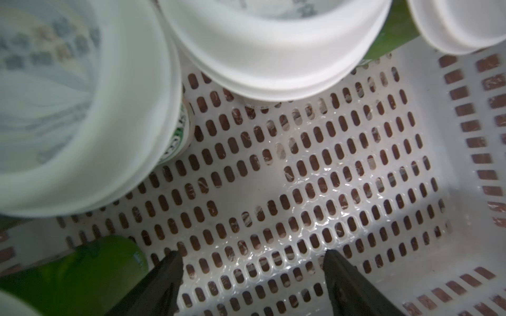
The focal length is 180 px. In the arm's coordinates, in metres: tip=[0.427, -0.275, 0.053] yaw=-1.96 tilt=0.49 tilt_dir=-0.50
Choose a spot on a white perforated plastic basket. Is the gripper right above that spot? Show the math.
White perforated plastic basket: pixel (348, 170)
Spot straight below the gripper: (250, 235)
Gap right in the image ≈ 0.070 m
Gap up in the image ≈ 0.042 m
Image right, in the arm's axes = (cos(yaw), sin(yaw)) = (cos(-1.96), sin(-1.96)) = (-0.379, -0.925)
Image up, in the arm's axes = (-sin(yaw), cos(yaw)) = (0.925, -0.379)
Move = gap right × image right + gap up × image up = 0.070 × (-0.379, -0.925) + 0.042 × (0.925, -0.379) = (0.012, -0.081) m
New position = tip + move = (0.427, -0.275) + (0.012, -0.081) = (0.439, -0.356) m
Length of the move = √(0.012² + (-0.081)²) = 0.082 m
Lined up (within 0.02 m)? 0.082 ≥ 0.02, so no
